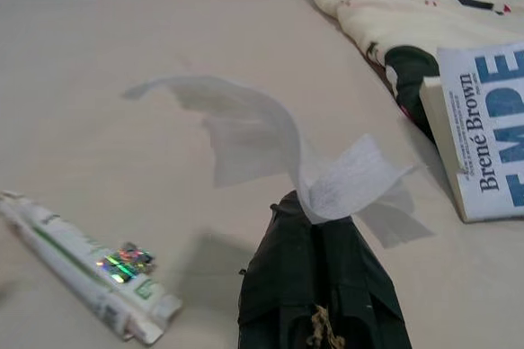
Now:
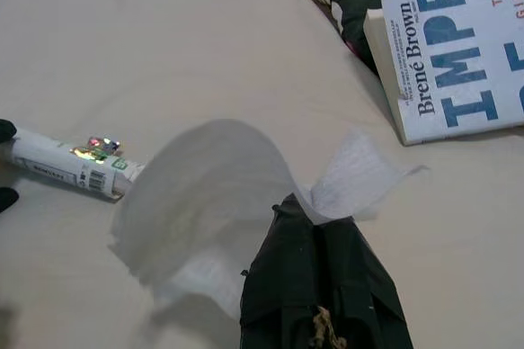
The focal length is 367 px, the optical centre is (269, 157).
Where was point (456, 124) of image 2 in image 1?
[523, 203]
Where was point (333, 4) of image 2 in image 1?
[388, 67]
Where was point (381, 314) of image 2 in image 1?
on the gripper
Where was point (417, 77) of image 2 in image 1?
[479, 151]
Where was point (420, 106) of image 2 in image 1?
[482, 182]
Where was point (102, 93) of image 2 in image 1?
[162, 154]
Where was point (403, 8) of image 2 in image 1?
[462, 79]
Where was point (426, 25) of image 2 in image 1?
[488, 97]
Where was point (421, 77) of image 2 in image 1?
[483, 151]
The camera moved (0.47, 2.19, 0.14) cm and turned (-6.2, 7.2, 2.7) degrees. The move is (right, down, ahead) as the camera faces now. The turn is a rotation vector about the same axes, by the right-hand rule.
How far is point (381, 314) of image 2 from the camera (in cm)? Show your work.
Same point in image 1: it moves with the camera, so can't triangulate
Depth by eye ~ 6.7 cm
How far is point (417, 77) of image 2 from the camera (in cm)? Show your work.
Same point in image 1: (479, 151)
Lens distortion: small
Without the rotation = (479, 151) rotated by (6.2, -7.2, -2.7) degrees = (422, 104)
Parallax in y = 104 - 77 = 27 px
Pixels from centre = 104 - 157 = -53 px
Depth = (focal length * move down - pixels from centre * move ahead) / parallax = (367 * 2.19 - (-53) * 0.14) / 27 = (803.73 - (-7.42)) / 27 = 811.15 / 27 = 30.0 cm
